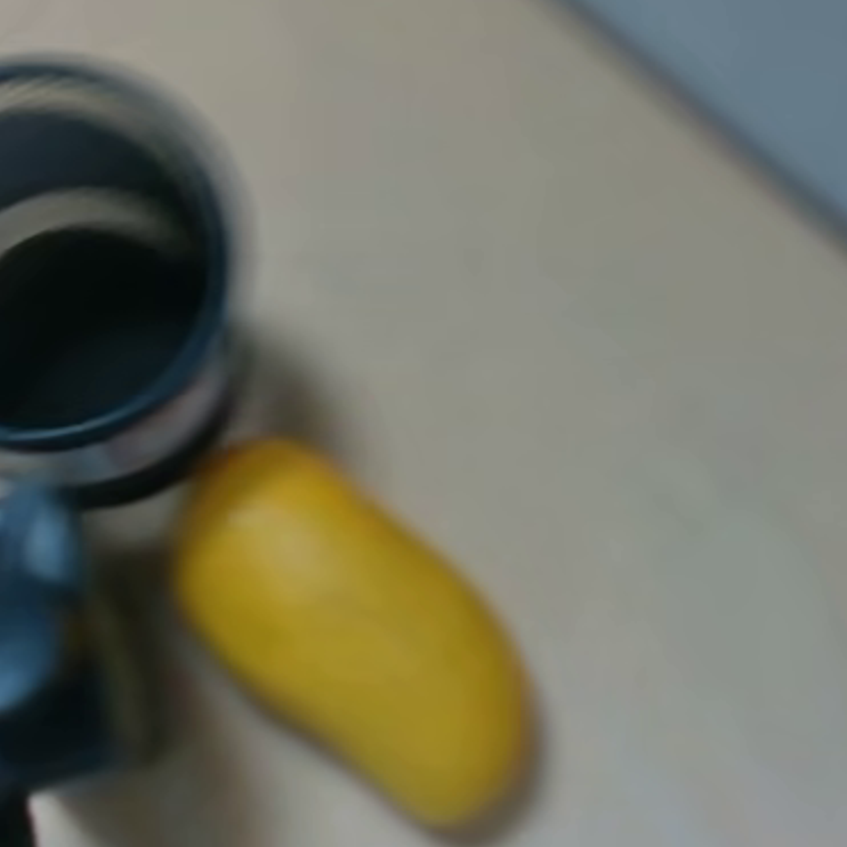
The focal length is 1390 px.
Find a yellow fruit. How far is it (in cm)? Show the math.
Pixel: (341, 619)
Edges: (191, 496), (520, 771)
Size in the image = sqrt((520 - 191)^2 + (771 - 496)^2) = 429 px
Real size: about 11.3 cm
Distance from the camera = focal length * real size / size in the image = 1390 * 11.3 / 429 = 36.6 cm
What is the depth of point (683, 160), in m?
0.44
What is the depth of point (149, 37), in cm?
42.0
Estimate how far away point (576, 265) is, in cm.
43.1
